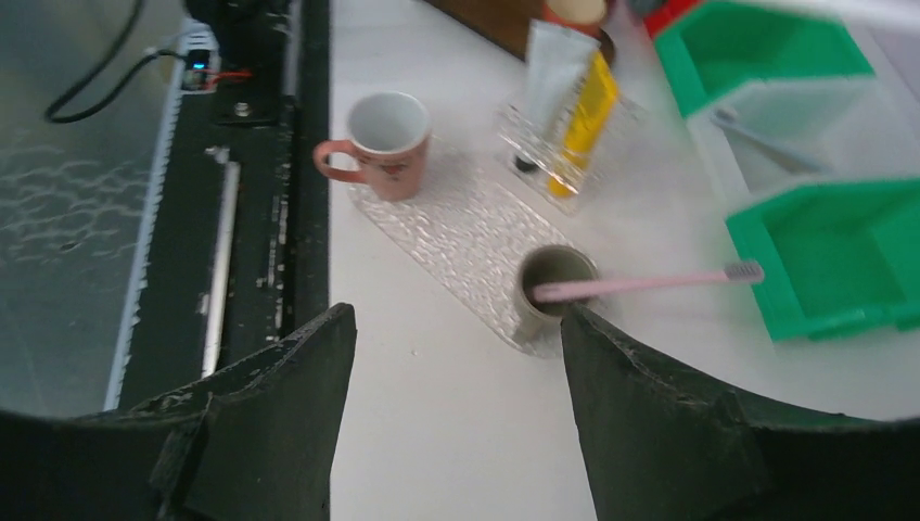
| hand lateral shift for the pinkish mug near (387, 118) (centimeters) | left 6.4 |
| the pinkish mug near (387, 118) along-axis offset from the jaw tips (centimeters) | 26.9 |
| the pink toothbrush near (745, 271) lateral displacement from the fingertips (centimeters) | right 17.8 |
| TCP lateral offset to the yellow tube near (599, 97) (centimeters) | right 10.4 |
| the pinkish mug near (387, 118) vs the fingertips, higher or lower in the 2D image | higher |
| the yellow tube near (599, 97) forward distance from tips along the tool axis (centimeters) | 23.4 |
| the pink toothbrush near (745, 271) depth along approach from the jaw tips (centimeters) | 9.6 |
